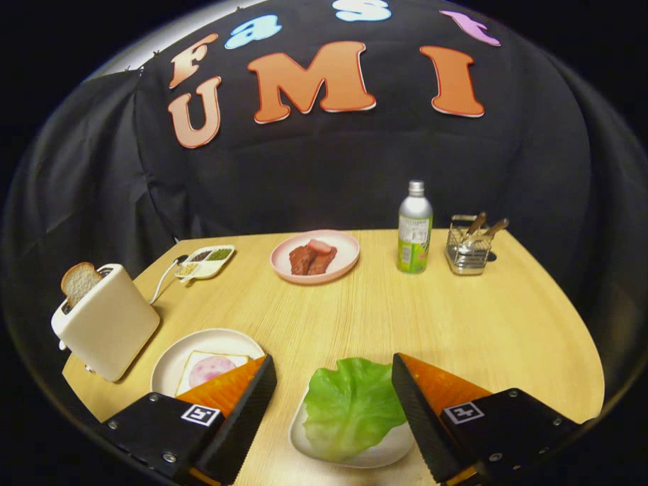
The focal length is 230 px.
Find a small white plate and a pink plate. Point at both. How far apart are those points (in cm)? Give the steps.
Small white plate: pixel (217, 341), depth ≈ 31.0 cm
Pink plate: pixel (333, 238), depth ≈ 55.9 cm
Offset across the image ≈ 27.5 cm
Depth offset = 55.9 − 31.0 = 24.9 cm
Straight-line distance = √(offset across the image² + depth offset²) = √(27.5² + 24.9²) = 37.1 cm
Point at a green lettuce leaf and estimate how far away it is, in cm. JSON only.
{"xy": [353, 404], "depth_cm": 20.3}
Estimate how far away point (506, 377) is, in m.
0.20
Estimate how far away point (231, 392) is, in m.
0.09
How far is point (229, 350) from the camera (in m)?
0.30
